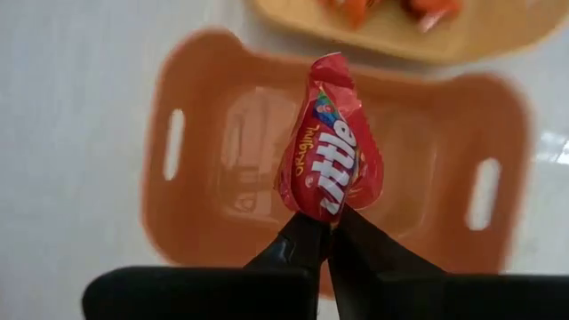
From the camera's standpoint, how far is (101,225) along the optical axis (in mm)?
182

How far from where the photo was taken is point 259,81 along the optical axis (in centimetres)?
16.3

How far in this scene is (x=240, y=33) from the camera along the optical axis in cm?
17.5

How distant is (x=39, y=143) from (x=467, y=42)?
26.4cm

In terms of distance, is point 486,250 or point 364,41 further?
point 364,41

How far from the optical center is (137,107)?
178 millimetres

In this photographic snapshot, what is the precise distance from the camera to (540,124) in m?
0.175

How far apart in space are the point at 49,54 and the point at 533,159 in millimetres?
308

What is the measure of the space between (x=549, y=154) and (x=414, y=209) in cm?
9.2

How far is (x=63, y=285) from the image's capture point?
0.185m

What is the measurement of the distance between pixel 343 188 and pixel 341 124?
21mm

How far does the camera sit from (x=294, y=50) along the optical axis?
0.573 feet

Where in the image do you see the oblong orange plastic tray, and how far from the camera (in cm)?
(204, 178), 16.8 cm

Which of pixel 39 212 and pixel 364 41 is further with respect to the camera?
pixel 39 212

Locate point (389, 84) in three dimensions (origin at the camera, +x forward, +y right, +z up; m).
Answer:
(0.147, 0.053, 0.040)

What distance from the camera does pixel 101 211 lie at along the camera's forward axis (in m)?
0.182

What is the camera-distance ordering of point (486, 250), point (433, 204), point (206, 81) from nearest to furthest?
point (486, 250), point (206, 81), point (433, 204)

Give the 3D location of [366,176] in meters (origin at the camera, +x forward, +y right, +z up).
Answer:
(0.100, 0.028, -0.005)

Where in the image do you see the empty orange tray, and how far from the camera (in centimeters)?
(197, 141), 15.7 centimeters
